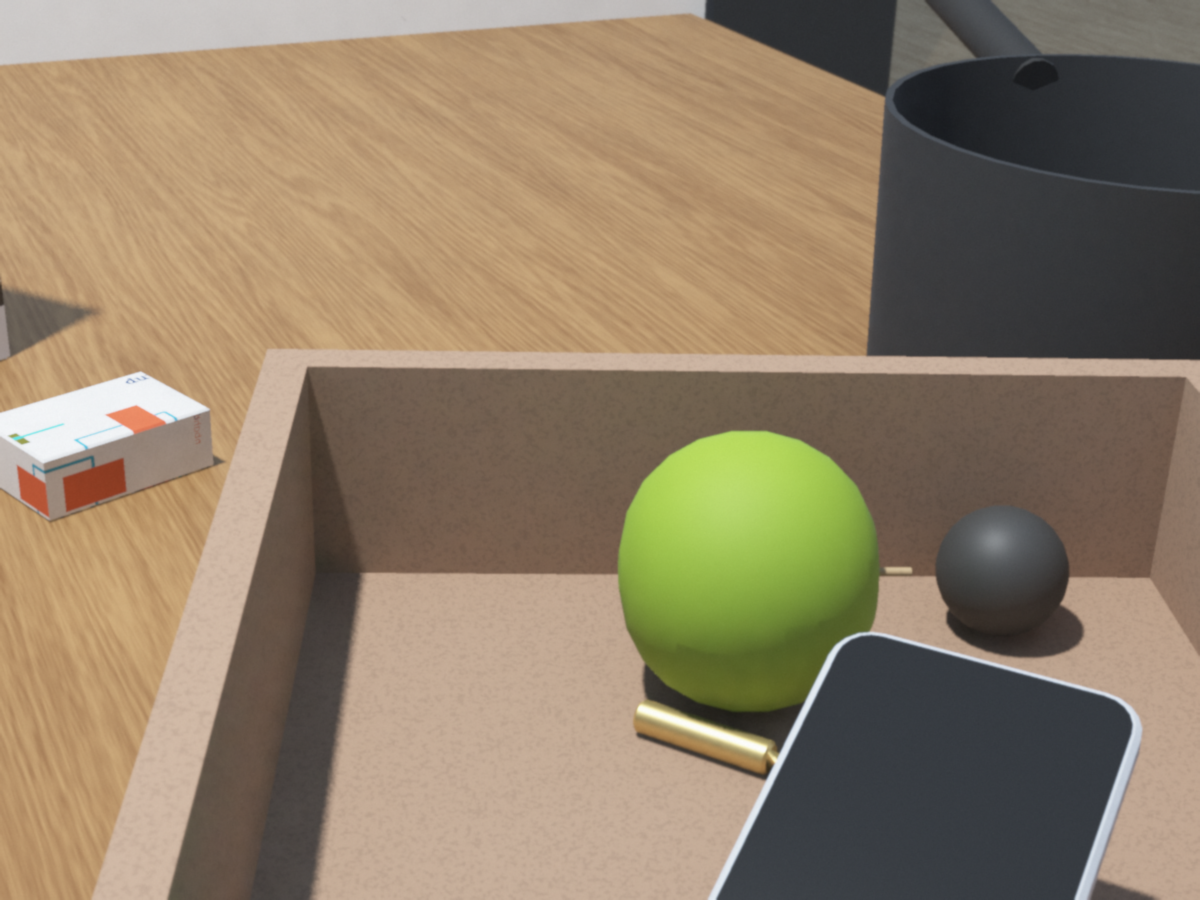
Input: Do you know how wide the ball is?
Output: Approximately 3.9 centimetres.
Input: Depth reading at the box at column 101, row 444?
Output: Approximately 62.7 centimetres.
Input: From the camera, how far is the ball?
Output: Approximately 54.5 centimetres.
